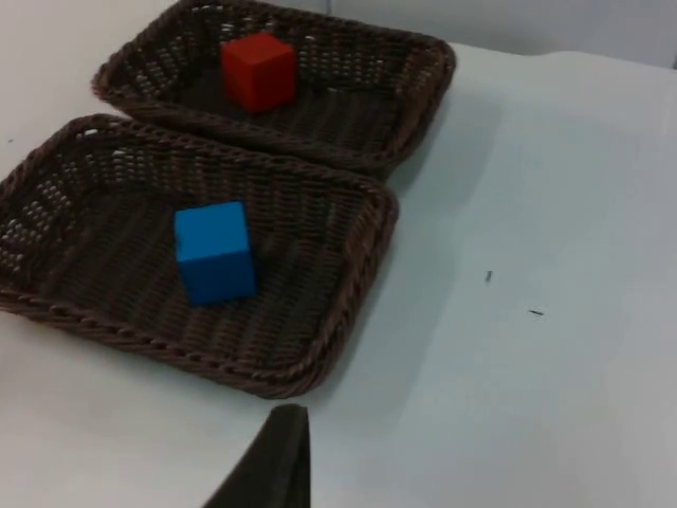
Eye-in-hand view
the blue cube located at <214, 253> vs the red cube located at <256, 71> closest: the blue cube
pixel <605, 336> distance from viewpoint: 46.1 centimetres
farther from viewpoint pixel <109, 248> vs pixel <564, 417>: pixel <109, 248>
less depth (pixel <458, 329> vs pixel <58, 83>): pixel <458, 329>
